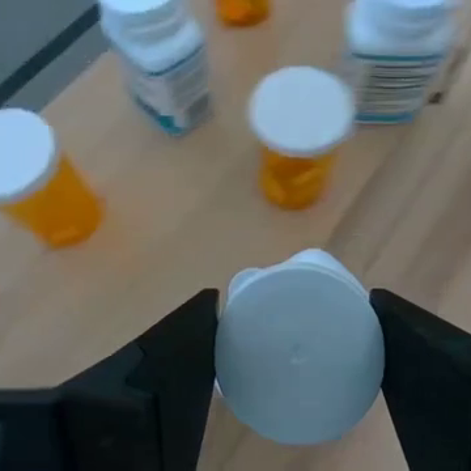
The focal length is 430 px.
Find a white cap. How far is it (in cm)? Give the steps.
Position in the image: (302, 98)
Endpoints: (249, 112), (353, 112)
Apparent size = 353 - 249 = 104 px
Physical size ≈ 4.4 cm
Distance from the camera = focal length · physical size / apparent size = 430 · 4.4 / 104 = 18.2 cm
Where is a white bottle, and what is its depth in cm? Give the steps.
Position in the image: (398, 30)
Endpoints: (348, 61), (442, 61)
Apparent size = 442 - 348 = 94 px
Physical size ≈ 4.7 cm
Distance from the camera = focal length · physical size / apparent size = 430 · 4.7 / 94 = 21.5 cm
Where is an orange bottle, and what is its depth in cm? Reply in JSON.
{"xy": [15, 175], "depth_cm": 17.1}
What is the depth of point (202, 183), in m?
0.242
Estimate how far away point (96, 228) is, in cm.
23.3
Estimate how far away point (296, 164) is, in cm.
19.0
